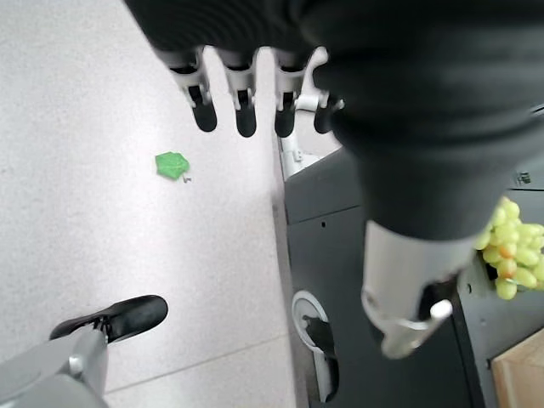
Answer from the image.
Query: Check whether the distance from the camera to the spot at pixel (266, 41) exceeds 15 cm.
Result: No.
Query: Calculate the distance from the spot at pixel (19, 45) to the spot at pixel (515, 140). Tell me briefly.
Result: Roughly 79.5 cm.
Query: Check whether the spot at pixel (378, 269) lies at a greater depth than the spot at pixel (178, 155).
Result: No.
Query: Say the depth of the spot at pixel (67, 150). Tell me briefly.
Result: That's 51.8 cm.
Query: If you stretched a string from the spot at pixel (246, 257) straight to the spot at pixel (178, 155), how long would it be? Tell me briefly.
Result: Close to 28.0 cm.
